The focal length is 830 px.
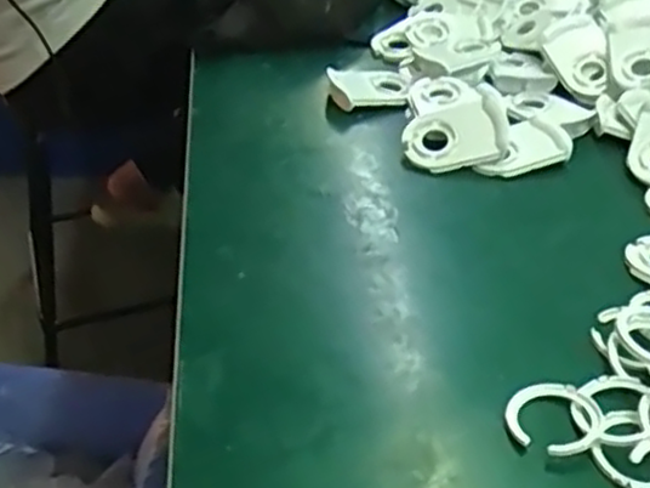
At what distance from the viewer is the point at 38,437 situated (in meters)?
1.310

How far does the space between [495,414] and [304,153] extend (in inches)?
11.90

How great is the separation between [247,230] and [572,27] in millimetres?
404

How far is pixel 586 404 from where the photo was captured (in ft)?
1.537

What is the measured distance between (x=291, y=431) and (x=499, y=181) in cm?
30.6

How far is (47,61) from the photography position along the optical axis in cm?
118.9

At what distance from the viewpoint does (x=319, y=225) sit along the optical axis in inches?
24.10

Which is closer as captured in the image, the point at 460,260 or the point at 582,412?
the point at 582,412

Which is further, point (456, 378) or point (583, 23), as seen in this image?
point (583, 23)

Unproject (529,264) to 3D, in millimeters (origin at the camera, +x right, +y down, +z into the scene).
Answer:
(146, 14, 588)

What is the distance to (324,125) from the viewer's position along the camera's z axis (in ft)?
2.399

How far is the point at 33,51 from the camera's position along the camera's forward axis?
1.206 m

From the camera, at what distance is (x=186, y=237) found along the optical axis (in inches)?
23.31

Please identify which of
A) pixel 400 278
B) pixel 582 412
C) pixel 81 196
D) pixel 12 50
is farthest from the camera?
pixel 81 196

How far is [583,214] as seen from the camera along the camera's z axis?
0.629 metres

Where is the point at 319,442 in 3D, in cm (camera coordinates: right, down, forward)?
(-0.3, 10.8, 45.2)

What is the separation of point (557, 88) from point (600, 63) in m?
0.045

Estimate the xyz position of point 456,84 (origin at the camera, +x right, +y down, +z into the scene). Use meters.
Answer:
(0.119, -0.144, 0.746)

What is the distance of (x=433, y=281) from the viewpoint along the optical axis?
56.6 cm

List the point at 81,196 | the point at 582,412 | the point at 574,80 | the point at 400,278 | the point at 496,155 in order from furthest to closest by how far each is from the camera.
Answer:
the point at 81,196, the point at 574,80, the point at 496,155, the point at 400,278, the point at 582,412

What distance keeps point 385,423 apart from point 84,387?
917 millimetres

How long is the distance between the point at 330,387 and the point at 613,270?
229 millimetres

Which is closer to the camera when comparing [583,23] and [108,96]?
[583,23]
